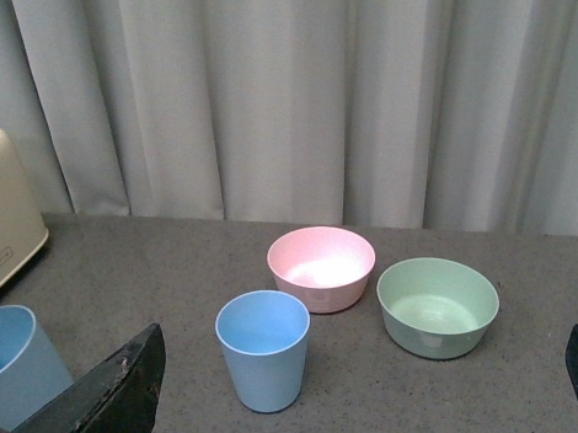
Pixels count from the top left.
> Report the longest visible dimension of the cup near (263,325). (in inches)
4.0 inches.
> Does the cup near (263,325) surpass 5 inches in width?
No.
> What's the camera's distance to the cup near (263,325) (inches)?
17.6 inches.
